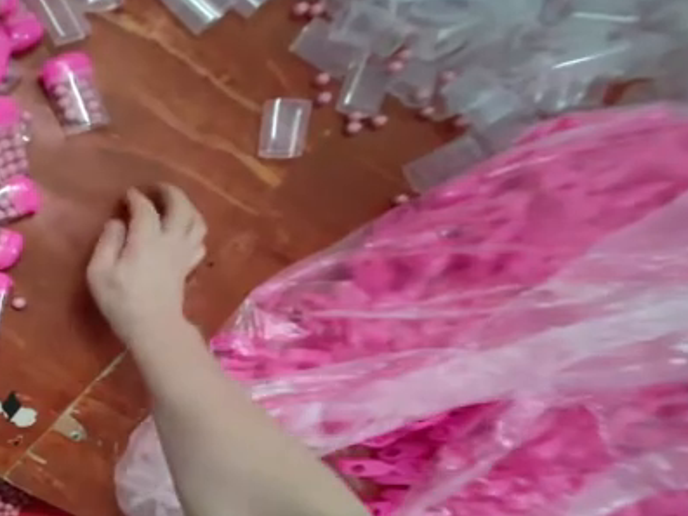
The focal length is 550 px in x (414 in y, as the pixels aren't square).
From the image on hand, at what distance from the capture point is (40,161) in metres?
0.454

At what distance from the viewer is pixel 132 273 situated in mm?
408

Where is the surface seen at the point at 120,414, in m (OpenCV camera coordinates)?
(-0.147, 0.160, 0.453)

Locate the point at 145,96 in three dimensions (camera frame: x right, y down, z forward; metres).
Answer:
(-0.141, -0.179, 0.503)

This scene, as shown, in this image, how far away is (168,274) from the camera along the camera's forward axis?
0.418m

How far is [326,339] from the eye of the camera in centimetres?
52.6

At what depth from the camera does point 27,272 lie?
43.2 centimetres

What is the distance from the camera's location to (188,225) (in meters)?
0.462

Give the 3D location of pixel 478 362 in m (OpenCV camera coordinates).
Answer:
(0.086, 0.095, 0.486)

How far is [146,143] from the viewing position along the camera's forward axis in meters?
0.497

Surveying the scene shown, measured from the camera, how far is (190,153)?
51.9 cm

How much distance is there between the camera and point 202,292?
0.510m

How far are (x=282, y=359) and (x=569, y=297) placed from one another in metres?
0.172
